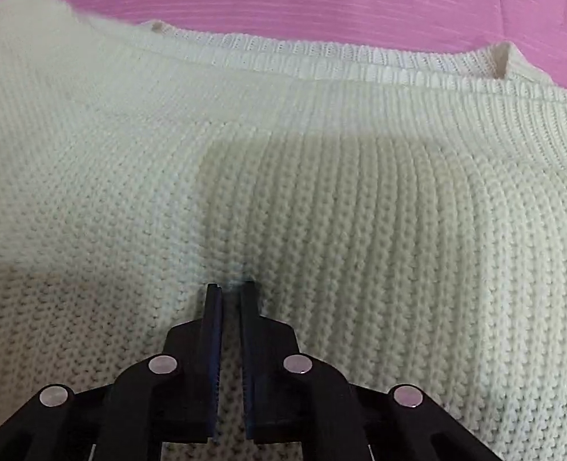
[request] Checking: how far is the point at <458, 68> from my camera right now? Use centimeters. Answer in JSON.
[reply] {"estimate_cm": 15.6}
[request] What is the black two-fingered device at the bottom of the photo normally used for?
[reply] Gripping and picking things up
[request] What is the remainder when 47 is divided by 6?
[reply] The remainder is 5.
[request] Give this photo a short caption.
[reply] Gripper over pale knitwear
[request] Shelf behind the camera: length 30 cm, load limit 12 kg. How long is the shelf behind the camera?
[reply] The shelf is 30 cm long.
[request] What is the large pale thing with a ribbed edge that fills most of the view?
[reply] It is a knitted garment that looks like a sweater.
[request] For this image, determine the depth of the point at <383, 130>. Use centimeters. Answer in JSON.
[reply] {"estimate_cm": 13.8}
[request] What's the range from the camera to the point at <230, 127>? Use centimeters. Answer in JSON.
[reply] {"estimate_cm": 14.1}
